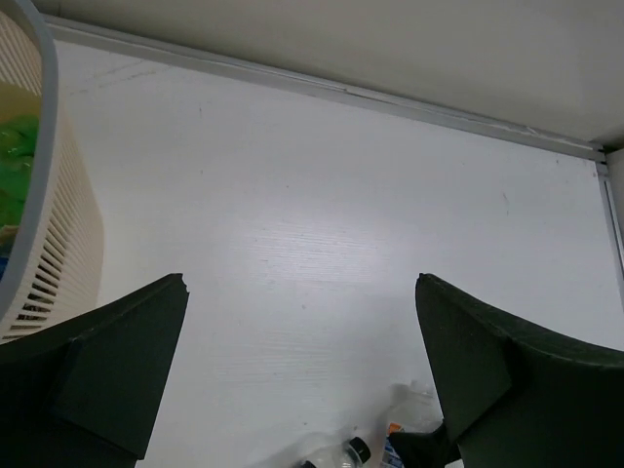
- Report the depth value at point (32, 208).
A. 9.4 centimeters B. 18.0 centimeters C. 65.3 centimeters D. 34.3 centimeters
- B. 18.0 centimeters
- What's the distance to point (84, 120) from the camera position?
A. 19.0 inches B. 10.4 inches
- A. 19.0 inches
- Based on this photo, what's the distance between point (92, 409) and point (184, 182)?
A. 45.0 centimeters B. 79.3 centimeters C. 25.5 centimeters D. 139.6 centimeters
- A. 45.0 centimeters
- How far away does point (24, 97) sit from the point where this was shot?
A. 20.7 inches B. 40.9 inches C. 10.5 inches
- C. 10.5 inches
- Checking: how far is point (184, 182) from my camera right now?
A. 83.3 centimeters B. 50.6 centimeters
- B. 50.6 centimeters
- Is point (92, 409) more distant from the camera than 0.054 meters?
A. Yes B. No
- A. Yes
